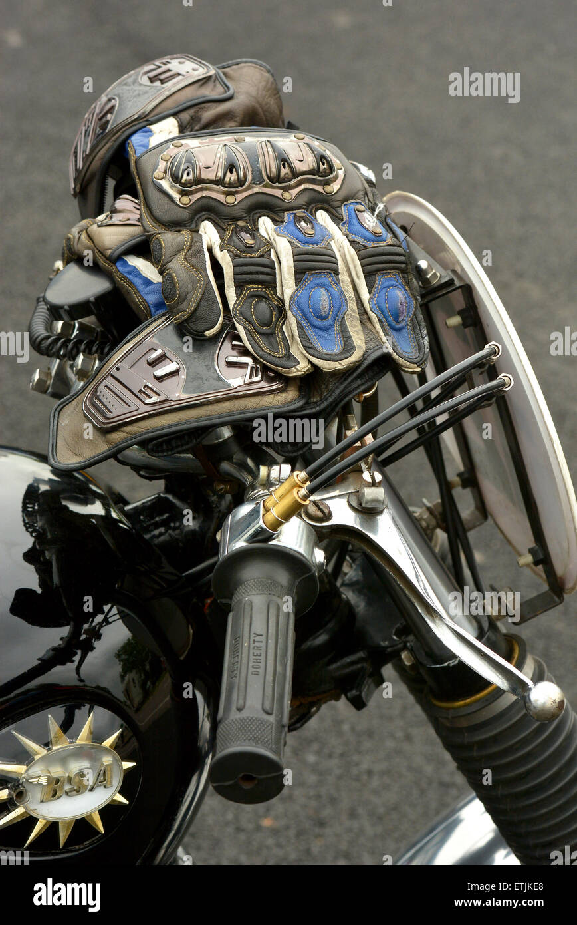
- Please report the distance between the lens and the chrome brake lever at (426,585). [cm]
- about 66.2 cm
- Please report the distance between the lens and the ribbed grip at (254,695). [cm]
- about 59.7 cm
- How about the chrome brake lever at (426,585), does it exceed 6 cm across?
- nope
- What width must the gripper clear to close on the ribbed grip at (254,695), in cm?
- about 2.9 cm
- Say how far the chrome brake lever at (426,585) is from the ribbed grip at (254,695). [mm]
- about 110 mm
